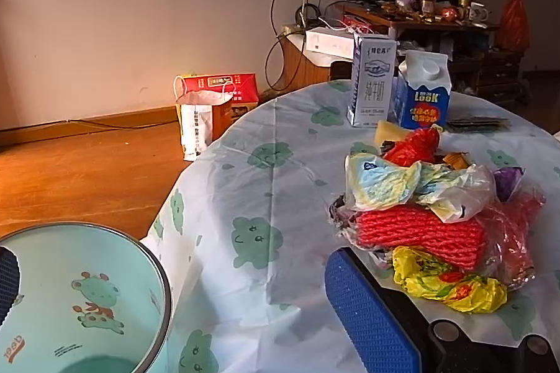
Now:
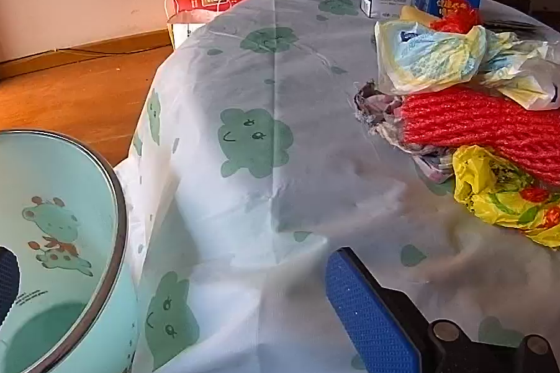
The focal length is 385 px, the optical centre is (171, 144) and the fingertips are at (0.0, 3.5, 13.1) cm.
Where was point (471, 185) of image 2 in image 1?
[400, 273]
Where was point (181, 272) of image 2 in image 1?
[205, 330]
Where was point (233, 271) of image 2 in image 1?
[241, 328]
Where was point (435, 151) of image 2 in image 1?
[381, 248]
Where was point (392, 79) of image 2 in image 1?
[355, 197]
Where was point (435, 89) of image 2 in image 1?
[381, 209]
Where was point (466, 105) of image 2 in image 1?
[402, 219]
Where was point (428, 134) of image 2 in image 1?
[375, 238]
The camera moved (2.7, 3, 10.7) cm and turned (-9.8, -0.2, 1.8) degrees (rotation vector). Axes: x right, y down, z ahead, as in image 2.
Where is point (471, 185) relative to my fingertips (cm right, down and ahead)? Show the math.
In image 1: (400, 273)
Lens distortion: too large to triangulate
Depth by eye ≈ 14.8 cm
Right of the camera ≈ 15.1 cm
Down from the camera ≈ 2.1 cm
Offset = (right, down, depth) − fingertips = (15.1, 2.1, 14.8) − (0.0, 3.5, 13.1) = (15.1, -1.4, 1.7) cm
Would the fingertips close on that exact spot? no
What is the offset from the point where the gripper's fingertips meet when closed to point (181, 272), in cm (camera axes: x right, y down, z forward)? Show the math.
In image 1: (205, 330)
Lens distortion: too large to triangulate
Depth by eye ≈ 21.0 cm
Right of the camera ≈ 0.6 cm
Down from the camera ≈ 7.3 cm
Offset = (right, down, depth) − fingertips = (0.6, 7.3, 21.0) − (0.0, 3.5, 13.1) = (0.6, 3.8, 7.9) cm
Would the fingertips close on that exact spot? no
